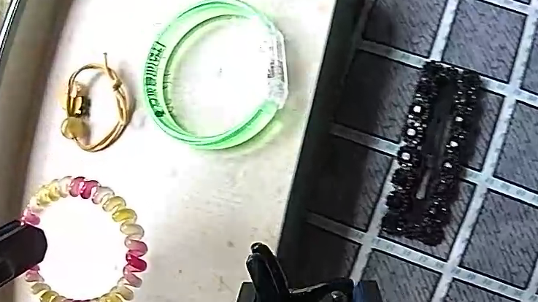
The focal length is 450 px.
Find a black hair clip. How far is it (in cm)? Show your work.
Pixel: (436, 136)
Edge pixels: (412, 239), (453, 66)
Span in the image = sqrt((453 - 412)**2 + (239 - 66)**2) = 178 px
True span ~ 8.1 cm
Distance = focal length * true span / span in the image = 450 * 8.1 / 178 = 20.5 cm
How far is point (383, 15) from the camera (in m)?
0.208
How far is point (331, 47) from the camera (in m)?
0.187
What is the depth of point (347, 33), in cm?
20.3
